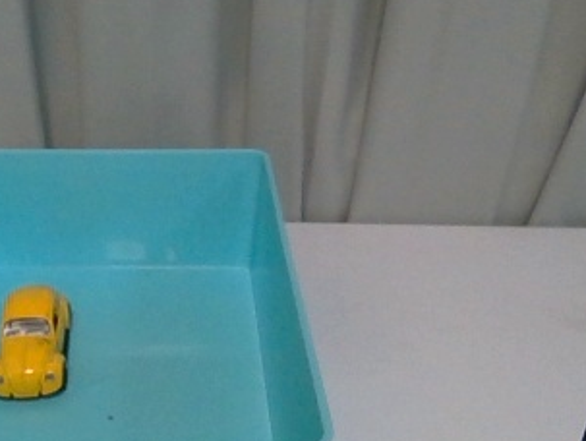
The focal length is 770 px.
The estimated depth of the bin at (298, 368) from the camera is 36.3 centimetres.
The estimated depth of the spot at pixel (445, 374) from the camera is 52.7 centimetres.
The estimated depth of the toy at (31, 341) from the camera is 45.5 centimetres.
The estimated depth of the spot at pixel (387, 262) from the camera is 66.3 centimetres.
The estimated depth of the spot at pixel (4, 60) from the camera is 57.7 centimetres.
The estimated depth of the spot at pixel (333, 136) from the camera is 64.6 centimetres.
